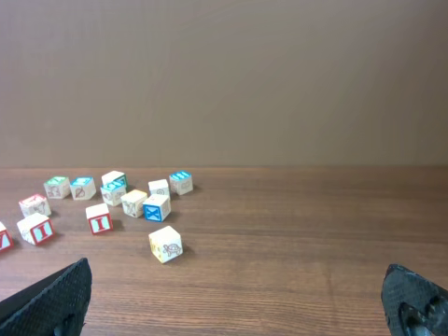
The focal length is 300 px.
Looking at this photo, what's the depth of the cream cube at 165,245? A rough figure will do. -> About 0.37 m
The cream cube at 165,245 less wide than 0.07 m? Reply YES or NO. -> YES
